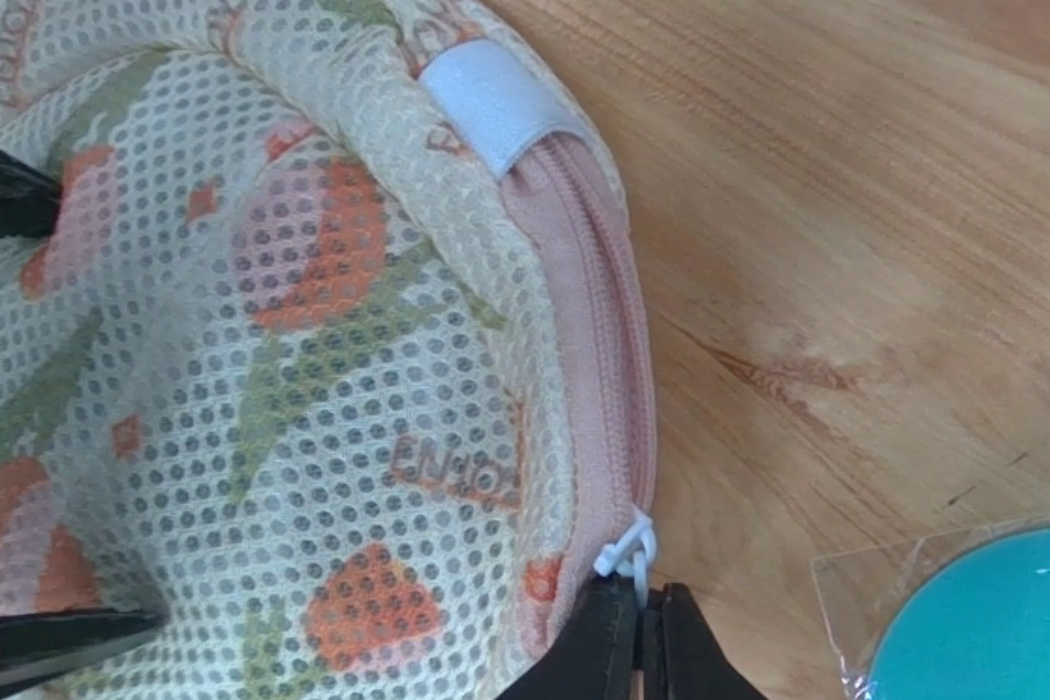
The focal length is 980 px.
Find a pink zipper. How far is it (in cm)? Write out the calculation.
Pixel: (562, 203)
Endpoints: (560, 132), (606, 545)
Span in the image = √((606 − 560)² + (545 − 132)²) = 416 px
True span ≈ 6.0 cm
Depth = focal length × true span ÷ span in the image = 980 × 6.0 ÷ 416 = 14.1 cm
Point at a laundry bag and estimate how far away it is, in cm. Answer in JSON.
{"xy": [257, 411], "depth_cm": 14.4}
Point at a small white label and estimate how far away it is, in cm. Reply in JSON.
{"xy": [501, 107], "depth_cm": 14.1}
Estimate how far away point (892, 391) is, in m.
0.156
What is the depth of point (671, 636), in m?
0.115
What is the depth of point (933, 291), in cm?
15.0
